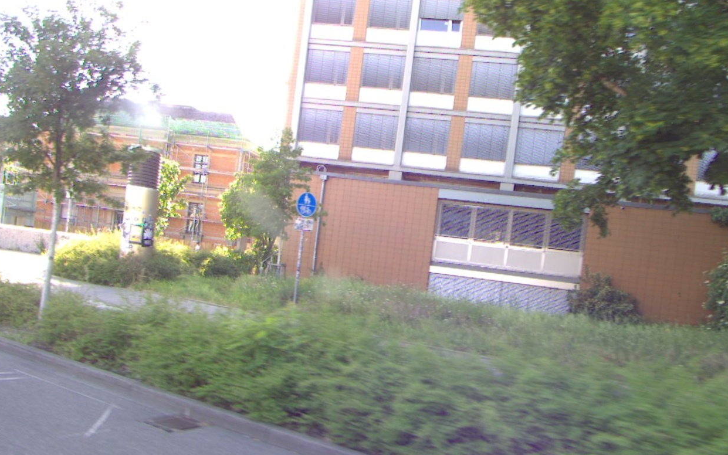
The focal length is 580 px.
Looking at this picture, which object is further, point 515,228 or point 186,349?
point 515,228

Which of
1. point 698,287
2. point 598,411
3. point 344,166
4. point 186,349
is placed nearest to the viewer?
point 598,411

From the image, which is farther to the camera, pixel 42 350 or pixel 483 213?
pixel 483 213

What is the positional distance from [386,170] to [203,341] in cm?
3013

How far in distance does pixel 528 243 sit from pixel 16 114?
702 inches

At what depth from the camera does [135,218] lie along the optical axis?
18.5 m

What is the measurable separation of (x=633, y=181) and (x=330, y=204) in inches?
591

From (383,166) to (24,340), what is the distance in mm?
29250

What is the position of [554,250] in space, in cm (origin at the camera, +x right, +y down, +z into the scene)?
(738, 84, 2205)

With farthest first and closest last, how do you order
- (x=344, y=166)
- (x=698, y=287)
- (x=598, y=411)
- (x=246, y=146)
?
(x=246, y=146)
(x=344, y=166)
(x=698, y=287)
(x=598, y=411)

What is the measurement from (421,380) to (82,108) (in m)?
6.48

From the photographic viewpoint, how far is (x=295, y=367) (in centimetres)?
550

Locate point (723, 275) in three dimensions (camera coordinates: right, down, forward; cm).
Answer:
(1239, 155, 1922)

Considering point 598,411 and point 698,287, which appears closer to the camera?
point 598,411

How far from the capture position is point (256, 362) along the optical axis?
19.1ft

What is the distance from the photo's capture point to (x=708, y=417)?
3.86m

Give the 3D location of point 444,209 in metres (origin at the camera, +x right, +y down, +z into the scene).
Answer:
(3.28, -0.70, 23.41)

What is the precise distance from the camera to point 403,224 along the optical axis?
2343 cm

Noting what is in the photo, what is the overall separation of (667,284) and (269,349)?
1914 cm

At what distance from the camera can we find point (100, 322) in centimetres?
759

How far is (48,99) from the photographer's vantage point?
26.3 feet

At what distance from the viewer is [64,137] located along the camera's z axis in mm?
8795

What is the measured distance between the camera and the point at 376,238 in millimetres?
23680
